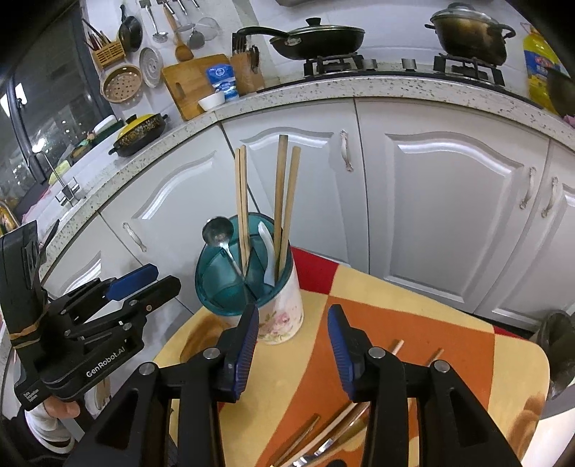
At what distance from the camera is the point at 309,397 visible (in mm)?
229

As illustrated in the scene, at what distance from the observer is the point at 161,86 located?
0.64 metres

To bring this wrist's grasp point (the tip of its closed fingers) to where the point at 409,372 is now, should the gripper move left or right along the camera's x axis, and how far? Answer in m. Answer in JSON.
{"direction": "right", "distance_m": 0.045}

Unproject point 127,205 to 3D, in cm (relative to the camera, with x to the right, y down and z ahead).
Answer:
(-42.8, -13.0, 45.8)

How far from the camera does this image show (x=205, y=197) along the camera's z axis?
0.66 meters

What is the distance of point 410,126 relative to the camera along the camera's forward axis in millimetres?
343

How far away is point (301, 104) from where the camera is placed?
43.4 cm

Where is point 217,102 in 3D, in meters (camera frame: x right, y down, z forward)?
(-0.284, -0.598, 0.687)

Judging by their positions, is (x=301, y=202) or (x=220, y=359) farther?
(x=301, y=202)

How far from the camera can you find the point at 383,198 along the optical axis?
1.708ft

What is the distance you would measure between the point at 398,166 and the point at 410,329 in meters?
0.36

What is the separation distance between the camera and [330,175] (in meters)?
0.56

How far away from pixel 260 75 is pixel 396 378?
112.6 centimetres

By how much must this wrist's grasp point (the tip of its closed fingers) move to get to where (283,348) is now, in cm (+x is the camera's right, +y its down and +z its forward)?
(-1.0, 9.2, 15.7)

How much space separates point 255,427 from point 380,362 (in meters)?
0.24

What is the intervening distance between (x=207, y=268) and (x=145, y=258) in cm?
42.1

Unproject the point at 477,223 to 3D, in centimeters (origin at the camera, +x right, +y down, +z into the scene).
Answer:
(45.2, -7.6, 38.5)

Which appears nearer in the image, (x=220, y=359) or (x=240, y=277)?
(x=220, y=359)

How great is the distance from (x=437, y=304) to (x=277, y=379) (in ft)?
0.80

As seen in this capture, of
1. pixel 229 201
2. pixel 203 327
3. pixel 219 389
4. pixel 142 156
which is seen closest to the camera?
pixel 219 389

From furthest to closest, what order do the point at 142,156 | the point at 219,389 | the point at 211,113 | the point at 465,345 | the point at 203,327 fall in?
the point at 211,113 > the point at 142,156 > the point at 203,327 > the point at 465,345 > the point at 219,389

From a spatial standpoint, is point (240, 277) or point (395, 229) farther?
point (395, 229)

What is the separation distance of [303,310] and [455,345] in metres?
0.22

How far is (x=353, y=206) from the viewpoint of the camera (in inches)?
23.71

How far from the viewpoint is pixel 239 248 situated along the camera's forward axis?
0.29 m

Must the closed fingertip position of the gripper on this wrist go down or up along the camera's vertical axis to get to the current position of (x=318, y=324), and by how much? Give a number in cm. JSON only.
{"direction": "down", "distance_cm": 6.1}

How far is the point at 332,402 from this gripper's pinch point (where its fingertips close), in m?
0.17
